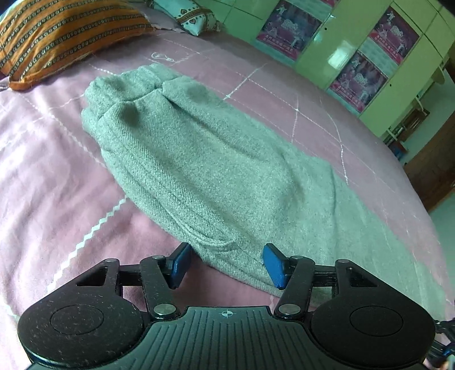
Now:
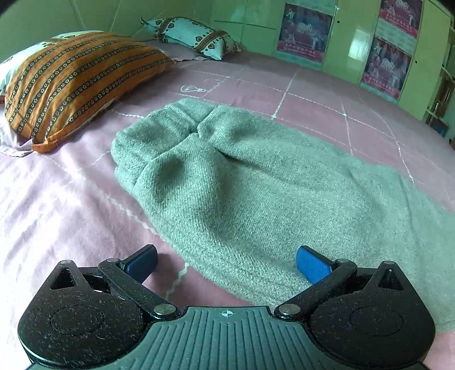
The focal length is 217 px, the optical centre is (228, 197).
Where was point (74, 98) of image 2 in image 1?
[57, 45]
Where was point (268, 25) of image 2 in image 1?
[255, 14]
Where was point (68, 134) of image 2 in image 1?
[43, 77]
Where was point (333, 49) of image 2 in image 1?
[311, 52]
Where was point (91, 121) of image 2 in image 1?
[66, 68]
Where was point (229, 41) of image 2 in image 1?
[211, 20]
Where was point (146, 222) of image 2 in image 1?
[98, 158]
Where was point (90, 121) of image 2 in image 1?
[65, 69]
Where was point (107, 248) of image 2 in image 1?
[63, 174]
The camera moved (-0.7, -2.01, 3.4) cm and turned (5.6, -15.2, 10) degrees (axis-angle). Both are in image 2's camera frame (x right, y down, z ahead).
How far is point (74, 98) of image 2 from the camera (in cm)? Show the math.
Match in image 1: (57, 45)
Lens distortion: too large to triangulate
Estimated depth ≈ 23.6 cm
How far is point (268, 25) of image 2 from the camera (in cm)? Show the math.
Match in image 1: (255, 14)
Lens distortion: too large to triangulate
Estimated depth ≈ 131.7 cm
